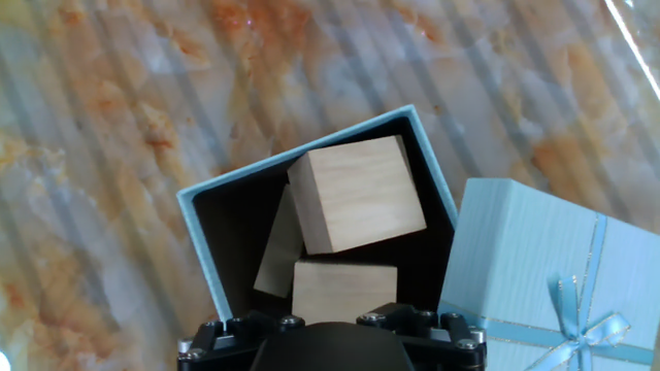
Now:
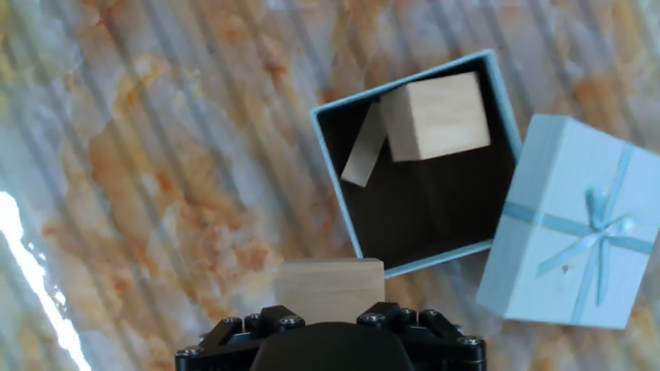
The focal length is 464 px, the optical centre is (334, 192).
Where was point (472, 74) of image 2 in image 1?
[395, 137]
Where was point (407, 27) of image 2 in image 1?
[321, 87]
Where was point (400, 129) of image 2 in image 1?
[309, 212]
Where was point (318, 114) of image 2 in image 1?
[193, 197]
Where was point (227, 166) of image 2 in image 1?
[95, 270]
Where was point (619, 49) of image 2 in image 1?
[583, 102]
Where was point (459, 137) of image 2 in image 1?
[383, 219]
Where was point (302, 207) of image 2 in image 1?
[195, 321]
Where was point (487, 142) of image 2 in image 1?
[422, 225]
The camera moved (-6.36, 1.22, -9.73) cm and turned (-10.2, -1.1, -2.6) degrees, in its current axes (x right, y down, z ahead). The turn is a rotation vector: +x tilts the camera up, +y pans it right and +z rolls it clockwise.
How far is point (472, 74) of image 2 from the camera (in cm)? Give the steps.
Same point in image 1: (395, 137)
Lens distortion: small
Corrected for the turn = (395, 137) rotated by (10.2, 1.1, 2.6) degrees = (411, 53)
Disparity in x = 411 - 472 = -61 px
Pixels from centre = 411 - 334 = 77 px
Depth = (focal length * move right - pixels from centre * move ahead) / disparity = (464 * (-6.36) - 77 * (-9.73)) / (-61) = (-2951.04 - (-749.21)) / (-61) = -2201.83 / (-61) = 36.1 cm
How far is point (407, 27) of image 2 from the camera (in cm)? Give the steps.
Same point in image 1: (321, 87)
Lens distortion: small
Corrected for the turn = (321, 87) rotated by (10.2, 1.1, 2.6) degrees = (336, -5)
Disparity in x = 336 - 407 = -71 px
Pixels from centre = 336 - 334 = 2 px
Depth = (focal length * move right - pixels from centre * move ahead) / disparity = (464 * (-6.36) - 2 * (-9.73)) / (-71) = (-2951.04 - (-19.46)) / (-71) = -2931.58 / (-71) = 41.3 cm
